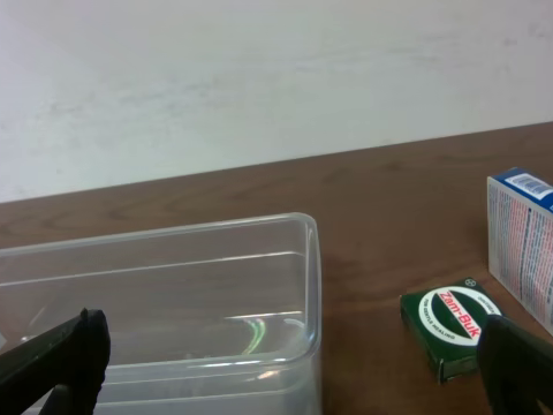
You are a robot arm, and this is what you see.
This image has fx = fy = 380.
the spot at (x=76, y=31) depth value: 53.8 cm
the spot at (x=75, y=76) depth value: 57.1 cm
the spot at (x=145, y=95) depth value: 57.8 cm
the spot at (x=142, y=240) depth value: 30.6 cm
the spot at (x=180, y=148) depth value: 61.8 cm
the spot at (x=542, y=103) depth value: 54.1 cm
